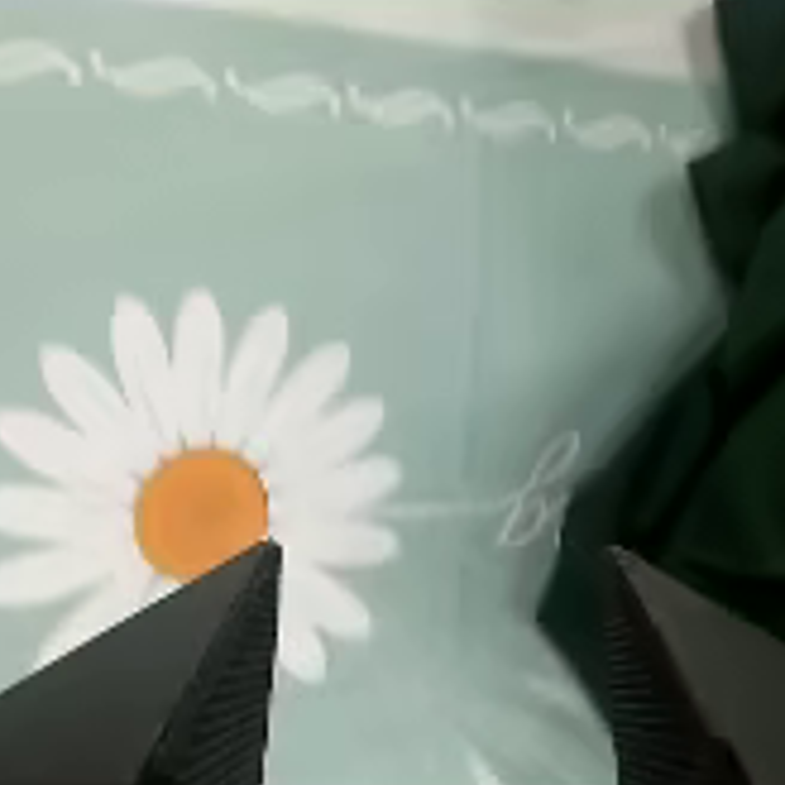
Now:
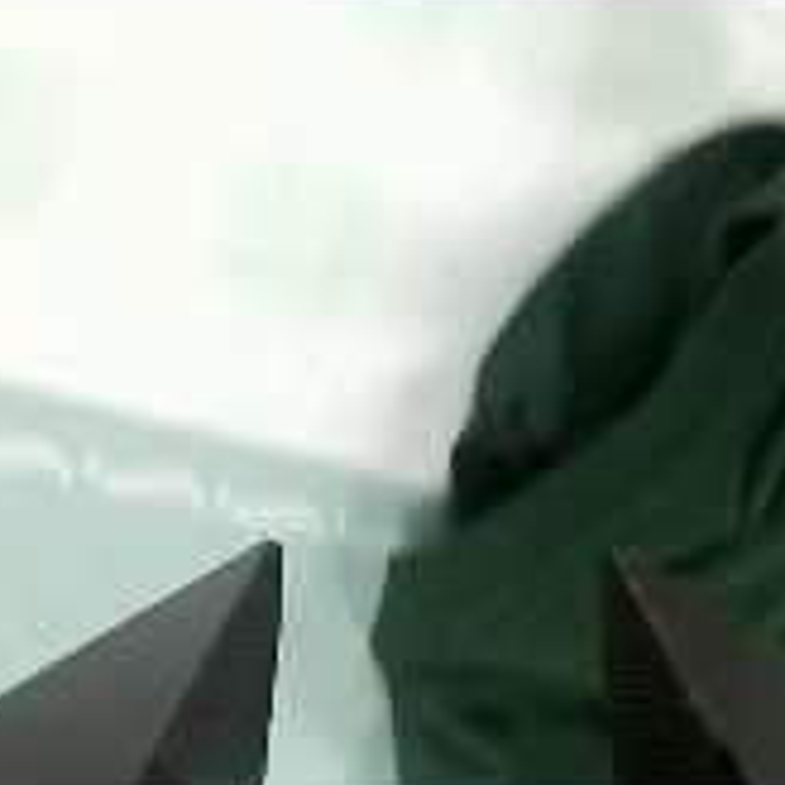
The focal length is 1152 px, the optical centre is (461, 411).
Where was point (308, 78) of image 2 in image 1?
out of view
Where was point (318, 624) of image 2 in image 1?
out of view
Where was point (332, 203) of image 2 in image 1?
out of view
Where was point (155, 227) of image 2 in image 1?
out of view
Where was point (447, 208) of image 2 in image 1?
out of view
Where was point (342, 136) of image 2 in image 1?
out of view
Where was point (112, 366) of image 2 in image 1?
out of view
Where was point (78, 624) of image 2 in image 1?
out of view
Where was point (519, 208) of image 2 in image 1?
out of view
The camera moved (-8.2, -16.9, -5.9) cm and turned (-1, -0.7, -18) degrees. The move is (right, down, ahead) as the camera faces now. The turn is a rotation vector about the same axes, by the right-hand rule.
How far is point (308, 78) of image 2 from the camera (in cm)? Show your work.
Same point in image 1: out of view, so can't triangulate
Estimated depth: about 28.7 cm
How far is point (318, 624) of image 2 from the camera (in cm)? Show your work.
Same point in image 1: out of view, so can't triangulate
Estimated depth: about 32.7 cm
